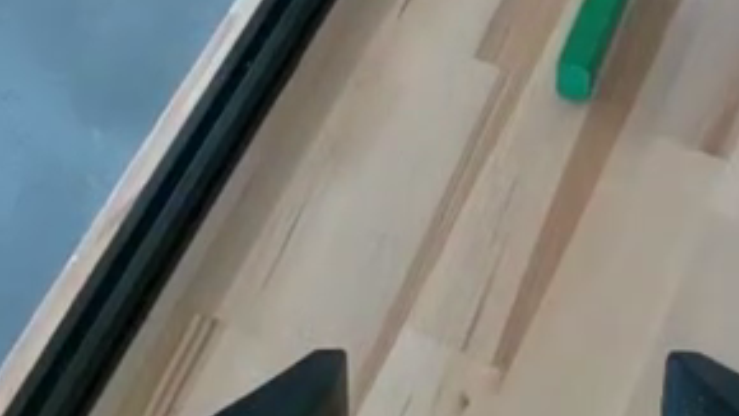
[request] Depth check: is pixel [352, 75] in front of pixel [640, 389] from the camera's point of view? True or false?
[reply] False
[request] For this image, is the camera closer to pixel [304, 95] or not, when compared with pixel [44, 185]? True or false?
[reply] True
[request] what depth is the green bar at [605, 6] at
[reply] Approx. 32.7 cm
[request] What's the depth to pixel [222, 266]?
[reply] Approx. 34.3 cm
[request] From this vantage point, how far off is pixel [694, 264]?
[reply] Approx. 30.4 cm
